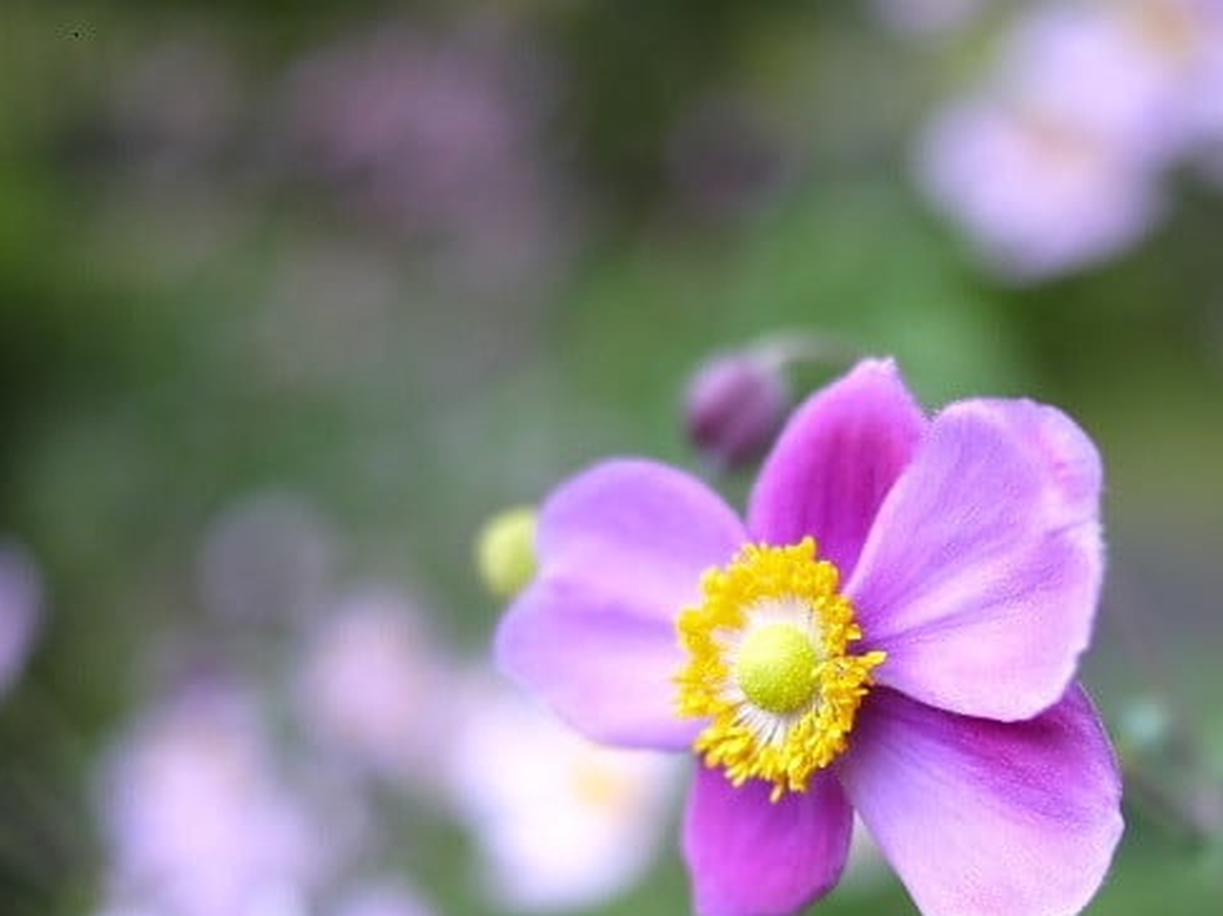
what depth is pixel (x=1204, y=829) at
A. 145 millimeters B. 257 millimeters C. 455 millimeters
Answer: B. 257 millimeters
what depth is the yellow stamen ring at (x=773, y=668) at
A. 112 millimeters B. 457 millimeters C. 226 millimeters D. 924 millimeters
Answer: C. 226 millimeters
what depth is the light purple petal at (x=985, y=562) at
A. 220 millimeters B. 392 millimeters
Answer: A. 220 millimeters
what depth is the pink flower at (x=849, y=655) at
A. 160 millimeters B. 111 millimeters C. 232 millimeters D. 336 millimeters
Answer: C. 232 millimeters
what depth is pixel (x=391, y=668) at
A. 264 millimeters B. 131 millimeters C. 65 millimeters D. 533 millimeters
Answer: D. 533 millimeters
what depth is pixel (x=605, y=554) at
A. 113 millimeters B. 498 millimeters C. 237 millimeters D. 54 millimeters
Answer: C. 237 millimeters
